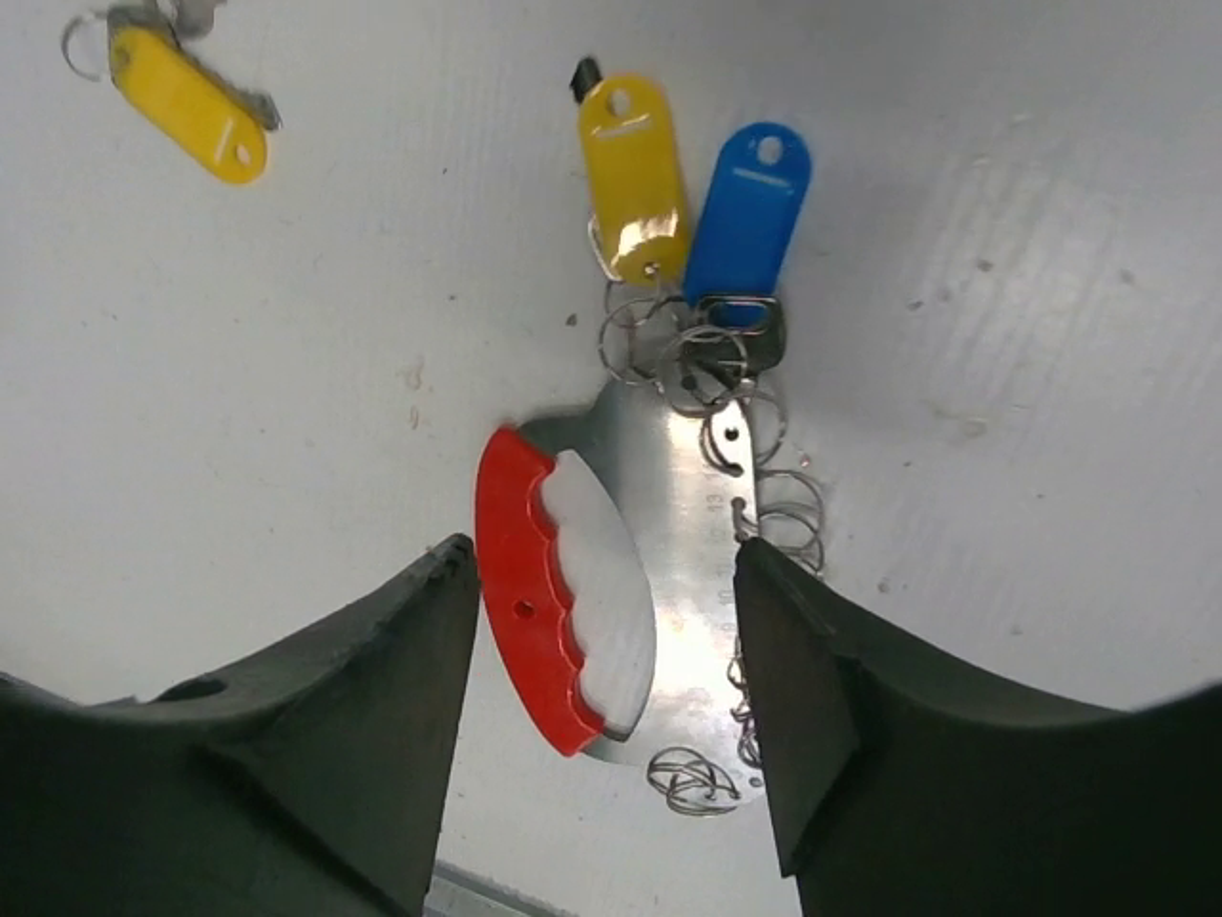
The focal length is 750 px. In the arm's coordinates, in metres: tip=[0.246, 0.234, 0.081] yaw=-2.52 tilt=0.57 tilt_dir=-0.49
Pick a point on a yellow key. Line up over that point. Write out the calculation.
Yellow key: at (155, 77)
Spot straight below the gripper: (670, 446)
Offset right in the picture ≈ -0.144 m
Offset up in the picture ≈ 0.094 m
Picture right, in the arm's axes = (cos(yaw), sin(yaw)) = (cos(-2.52), sin(-2.52)) = (-0.813, -0.582)
Picture up, in the arm's axes = (-sin(yaw), cos(yaw)) = (0.582, -0.813)
Move = offset right × picture right + offset up × picture up = -0.144 × (-0.813, -0.582) + 0.094 × (0.582, -0.813) = (0.172, 0.007) m
Goal = tip + move = (0.246, 0.234) + (0.172, 0.007) = (0.418, 0.241) m
Distance to move = √(0.172² + 0.007²) = 0.172 m
Lined up before moving (within 0.02 m)? 0.172 ≥ 0.02, so no
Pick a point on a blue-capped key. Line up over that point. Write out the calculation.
Blue-capped key: at (760, 180)
Spot straight below the gripper: (670, 446)
Offset right in the picture ≈ 0.020 m
Offset up in the picture ≈ 0.068 m
Picture right, in the arm's axes = (cos(yaw), sin(yaw)) = (cos(-2.52), sin(-2.52)) = (-0.813, -0.582)
Picture up, in the arm's axes = (-sin(yaw), cos(yaw)) = (0.582, -0.813)
Move = offset right × picture right + offset up × picture up = 0.020 × (-0.813, -0.582) + 0.068 × (0.582, -0.813) = (0.023, -0.067) m
Goal = tip + move = (0.246, 0.234) + (0.023, -0.067) = (0.269, 0.167) m
Distance to move = √(0.023² + (-0.067)²) = 0.071 m
Lined up before moving (within 0.02 m)? 0.071 ≥ 0.02, so no
